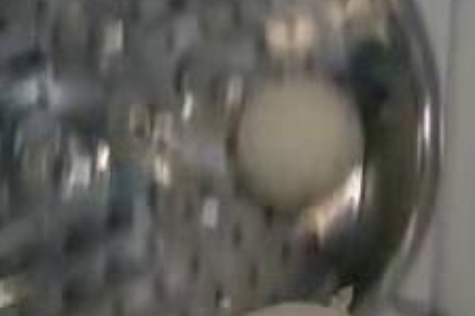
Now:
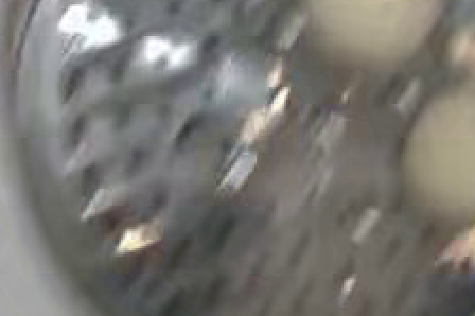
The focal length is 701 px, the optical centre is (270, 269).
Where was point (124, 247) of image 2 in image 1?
out of view
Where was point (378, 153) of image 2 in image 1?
[211, 149]
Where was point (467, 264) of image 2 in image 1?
[315, 235]
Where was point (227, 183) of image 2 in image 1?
[70, 188]
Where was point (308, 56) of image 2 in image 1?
[134, 61]
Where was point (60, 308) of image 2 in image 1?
out of view
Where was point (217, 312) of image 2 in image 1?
[76, 314]
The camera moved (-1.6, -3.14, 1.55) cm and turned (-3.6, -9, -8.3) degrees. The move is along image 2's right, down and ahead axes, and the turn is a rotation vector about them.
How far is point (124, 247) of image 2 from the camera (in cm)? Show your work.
Match in image 1: out of view, so can't triangulate
Estimated depth ≈ 33.5 cm
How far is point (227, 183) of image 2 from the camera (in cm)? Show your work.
Match in image 1: (70, 188)
Lens distortion: small
With the camera's turn undone = (70, 188) rotated by (3.6, 9, 8.3) degrees = (200, 126)
Shift in y = 126 − 183 = -57 px
Pixels from centre = 126 − 269 = -143 px
Depth = (focal length × move down − pixels from centre × move ahead) ÷ shift = (701 × (-3.14) − (-143) × 1.55) ÷ (-57) = (-2201.14 − (-221.65)) ÷ (-57) = -1979.49 ÷ (-57) = 34.7 cm
